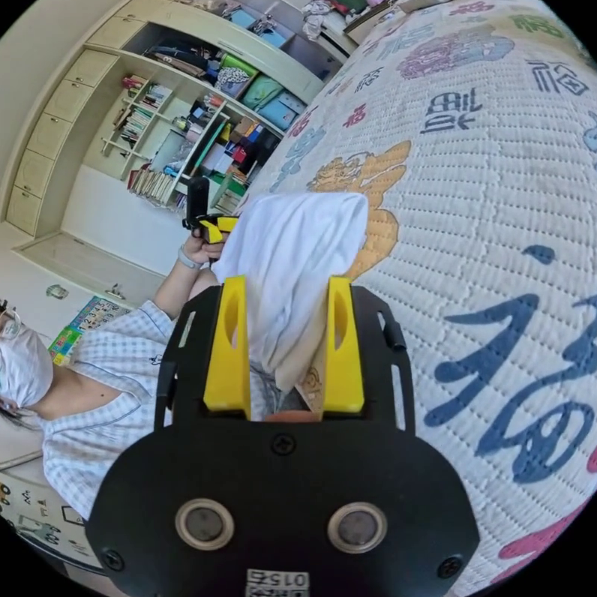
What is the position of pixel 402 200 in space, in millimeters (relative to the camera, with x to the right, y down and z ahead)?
(73, -66, 126)

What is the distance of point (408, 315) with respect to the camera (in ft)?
0.334

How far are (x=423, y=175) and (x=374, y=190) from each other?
0.142 feet

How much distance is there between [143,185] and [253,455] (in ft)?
6.354

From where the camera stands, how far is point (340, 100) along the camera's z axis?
0.848 ft

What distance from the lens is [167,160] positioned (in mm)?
1407

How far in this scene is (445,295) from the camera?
3.49 inches

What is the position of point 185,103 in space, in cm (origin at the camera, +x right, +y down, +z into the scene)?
(-108.0, -187.4, 130.5)

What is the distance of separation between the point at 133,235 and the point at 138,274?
0.404 m

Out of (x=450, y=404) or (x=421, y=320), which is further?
(x=421, y=320)

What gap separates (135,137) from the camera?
1221 mm

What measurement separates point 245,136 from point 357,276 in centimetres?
184.7

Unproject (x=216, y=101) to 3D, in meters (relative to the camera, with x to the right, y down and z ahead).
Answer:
(-0.647, -1.580, 1.153)

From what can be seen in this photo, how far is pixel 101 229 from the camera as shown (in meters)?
1.494

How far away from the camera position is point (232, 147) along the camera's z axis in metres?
1.609

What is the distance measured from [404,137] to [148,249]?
2.390m

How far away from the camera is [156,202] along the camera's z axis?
1.422 m

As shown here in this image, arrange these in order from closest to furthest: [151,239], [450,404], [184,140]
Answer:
[450,404], [184,140], [151,239]

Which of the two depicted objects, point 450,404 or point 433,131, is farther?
point 433,131

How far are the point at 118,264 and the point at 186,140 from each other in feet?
4.502

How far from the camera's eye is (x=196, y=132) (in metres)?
1.223

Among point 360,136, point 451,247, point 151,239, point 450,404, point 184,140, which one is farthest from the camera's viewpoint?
point 151,239

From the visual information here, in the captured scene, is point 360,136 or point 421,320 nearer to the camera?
point 421,320
